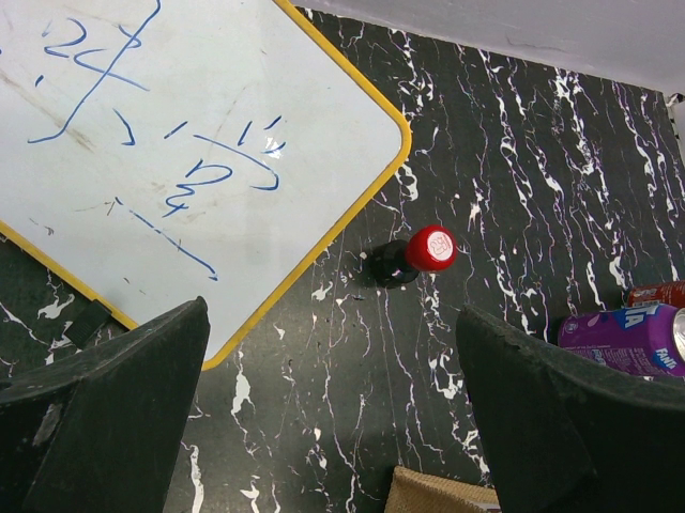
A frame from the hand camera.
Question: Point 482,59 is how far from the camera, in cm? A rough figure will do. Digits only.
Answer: 51

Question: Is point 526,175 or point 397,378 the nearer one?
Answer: point 397,378

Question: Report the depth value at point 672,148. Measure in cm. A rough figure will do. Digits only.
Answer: 65

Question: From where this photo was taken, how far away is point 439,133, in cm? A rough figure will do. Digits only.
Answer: 45

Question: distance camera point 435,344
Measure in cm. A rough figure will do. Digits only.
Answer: 38

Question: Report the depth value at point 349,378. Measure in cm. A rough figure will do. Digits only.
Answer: 34

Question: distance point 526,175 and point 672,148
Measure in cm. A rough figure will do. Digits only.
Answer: 35

